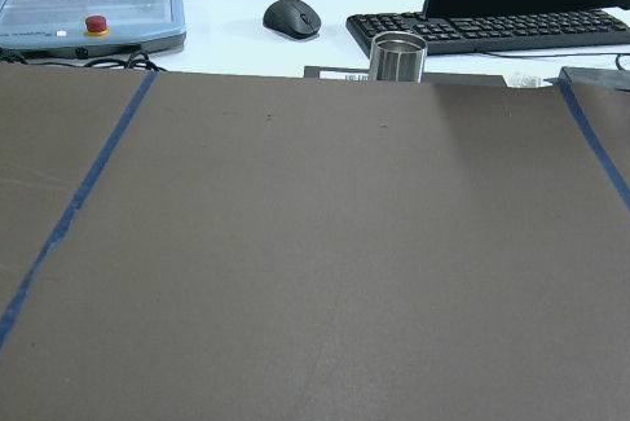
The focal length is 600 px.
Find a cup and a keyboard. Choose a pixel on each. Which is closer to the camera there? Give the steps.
Cup: pixel (397, 51), depth ≈ 60.1 cm
Keyboard: pixel (567, 29), depth ≈ 91.9 cm
Depths: 60.1 < 91.9
Answer: cup
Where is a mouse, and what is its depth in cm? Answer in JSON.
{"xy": [289, 16], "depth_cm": 92.8}
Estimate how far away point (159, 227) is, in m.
0.402
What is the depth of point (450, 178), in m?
0.456
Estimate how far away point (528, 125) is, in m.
0.521
